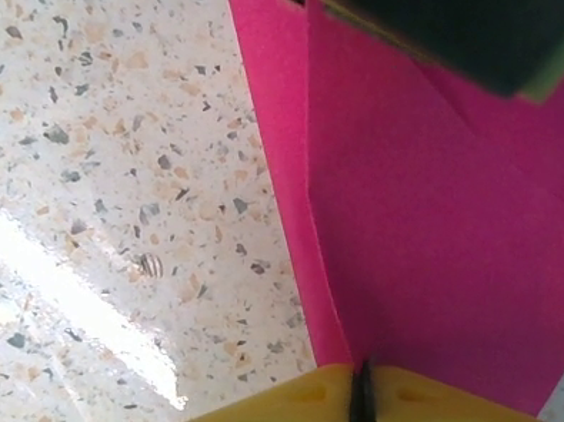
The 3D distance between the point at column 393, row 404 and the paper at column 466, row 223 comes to 4 cm.
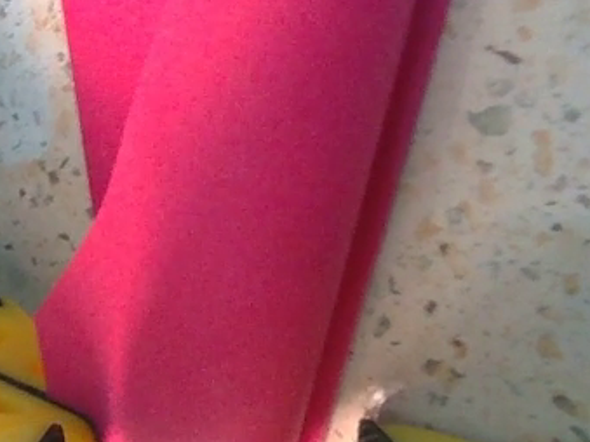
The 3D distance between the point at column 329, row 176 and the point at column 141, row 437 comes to 5 cm.
